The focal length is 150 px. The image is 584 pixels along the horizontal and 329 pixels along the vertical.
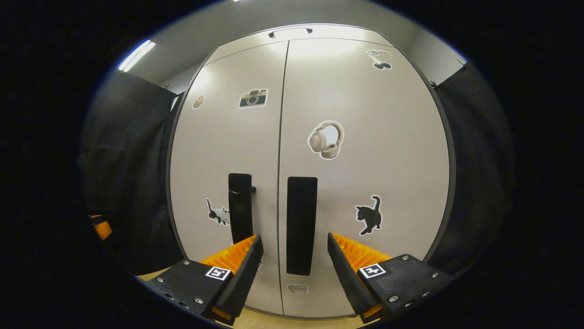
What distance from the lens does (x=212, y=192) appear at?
20.0 centimetres

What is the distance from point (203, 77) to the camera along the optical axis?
0.828ft

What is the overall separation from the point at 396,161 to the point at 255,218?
0.207 meters

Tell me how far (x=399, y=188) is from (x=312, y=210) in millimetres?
119

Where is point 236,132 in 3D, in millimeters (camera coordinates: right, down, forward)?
(-83, -59, 197)

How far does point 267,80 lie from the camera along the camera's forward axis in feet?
0.643

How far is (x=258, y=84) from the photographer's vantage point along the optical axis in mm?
199

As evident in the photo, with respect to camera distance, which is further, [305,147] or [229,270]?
[305,147]

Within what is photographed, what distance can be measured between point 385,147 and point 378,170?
0.118ft

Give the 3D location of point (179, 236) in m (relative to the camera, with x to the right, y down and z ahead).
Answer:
(-0.264, 0.179, 0.225)

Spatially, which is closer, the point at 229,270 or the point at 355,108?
the point at 229,270

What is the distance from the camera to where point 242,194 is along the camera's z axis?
0.510 ft

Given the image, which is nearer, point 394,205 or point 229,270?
point 229,270

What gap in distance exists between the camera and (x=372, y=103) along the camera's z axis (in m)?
0.163

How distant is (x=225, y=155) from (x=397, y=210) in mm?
257

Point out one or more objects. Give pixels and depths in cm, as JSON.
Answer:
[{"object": "pale double-door shoe cabinet", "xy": [356, 114], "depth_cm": 16.8}]

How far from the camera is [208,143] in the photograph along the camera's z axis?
0.684ft

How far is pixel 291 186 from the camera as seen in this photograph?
0.151 metres
